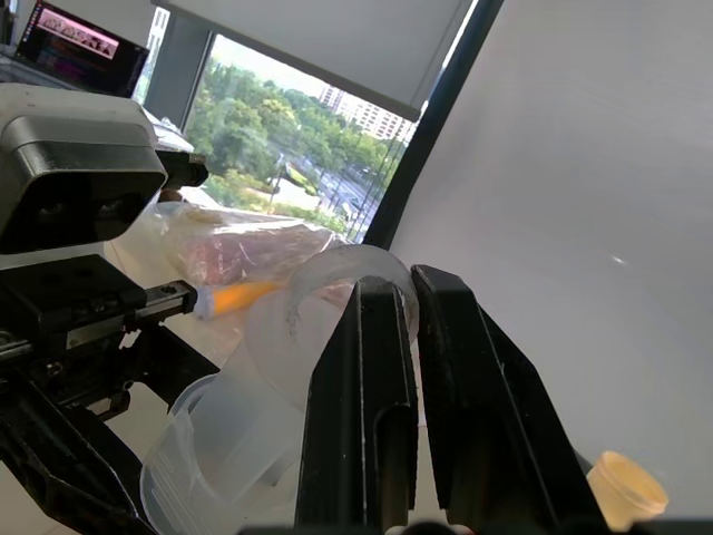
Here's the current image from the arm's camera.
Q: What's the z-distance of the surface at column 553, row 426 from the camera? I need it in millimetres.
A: 61 millimetres
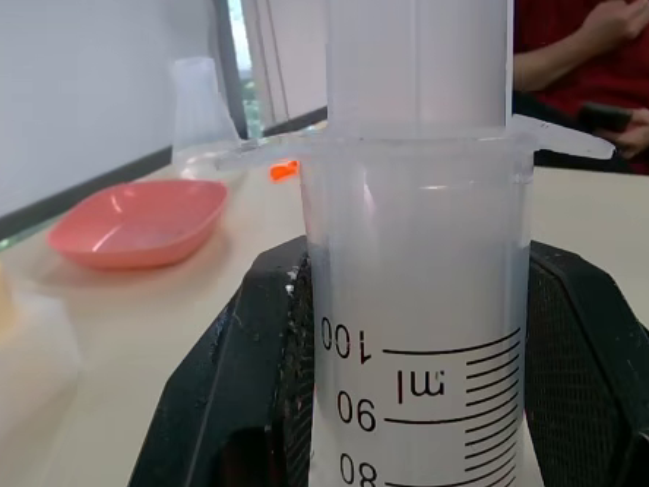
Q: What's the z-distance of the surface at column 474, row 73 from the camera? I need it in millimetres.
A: 78 millimetres
